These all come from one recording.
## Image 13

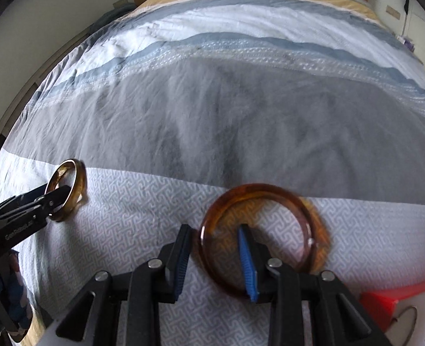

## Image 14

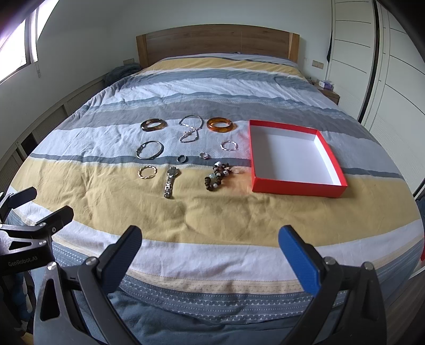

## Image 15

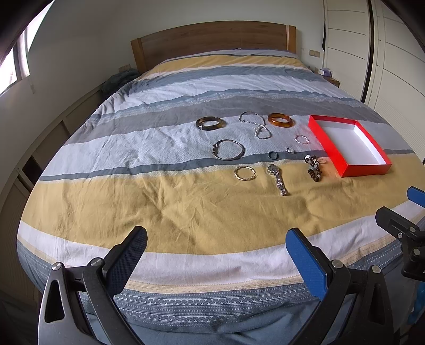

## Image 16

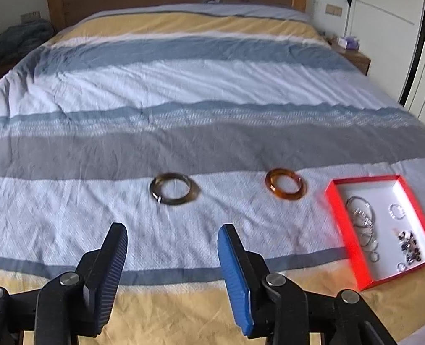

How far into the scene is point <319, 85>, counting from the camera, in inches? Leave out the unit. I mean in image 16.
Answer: 33.0
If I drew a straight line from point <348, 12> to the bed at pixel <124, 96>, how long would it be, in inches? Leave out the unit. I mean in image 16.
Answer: 82.4
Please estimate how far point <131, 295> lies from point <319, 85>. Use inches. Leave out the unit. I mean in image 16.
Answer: 34.1
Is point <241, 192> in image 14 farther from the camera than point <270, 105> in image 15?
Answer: no
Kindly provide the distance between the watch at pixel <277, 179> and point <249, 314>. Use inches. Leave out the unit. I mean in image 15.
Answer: 9.1
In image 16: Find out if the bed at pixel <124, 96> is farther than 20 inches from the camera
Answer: yes
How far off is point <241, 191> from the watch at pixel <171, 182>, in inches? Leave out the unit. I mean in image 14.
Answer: 5.3
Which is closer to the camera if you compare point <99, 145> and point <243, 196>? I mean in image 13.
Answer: point <243, 196>
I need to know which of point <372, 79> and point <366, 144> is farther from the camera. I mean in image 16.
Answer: point <372, 79>
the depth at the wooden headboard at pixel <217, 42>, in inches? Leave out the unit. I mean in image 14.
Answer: 51.9
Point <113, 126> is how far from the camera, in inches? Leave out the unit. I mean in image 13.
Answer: 6.8
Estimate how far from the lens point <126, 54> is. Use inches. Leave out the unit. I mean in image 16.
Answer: 37.3
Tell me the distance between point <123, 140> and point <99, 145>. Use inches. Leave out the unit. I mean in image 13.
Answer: 1.4
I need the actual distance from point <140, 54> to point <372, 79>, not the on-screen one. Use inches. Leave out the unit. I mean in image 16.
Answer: 68.6
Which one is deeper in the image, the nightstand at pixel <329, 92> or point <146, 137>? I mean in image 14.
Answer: nightstand at pixel <329, 92>
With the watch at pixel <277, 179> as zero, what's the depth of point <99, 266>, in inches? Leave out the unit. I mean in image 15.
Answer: -9.2
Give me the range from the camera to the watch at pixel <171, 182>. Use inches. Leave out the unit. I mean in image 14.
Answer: 12.1
